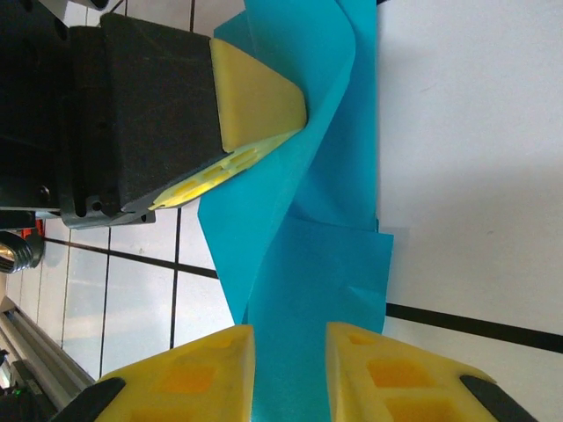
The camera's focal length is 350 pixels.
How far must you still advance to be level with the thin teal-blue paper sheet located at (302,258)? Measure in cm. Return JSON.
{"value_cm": 4}
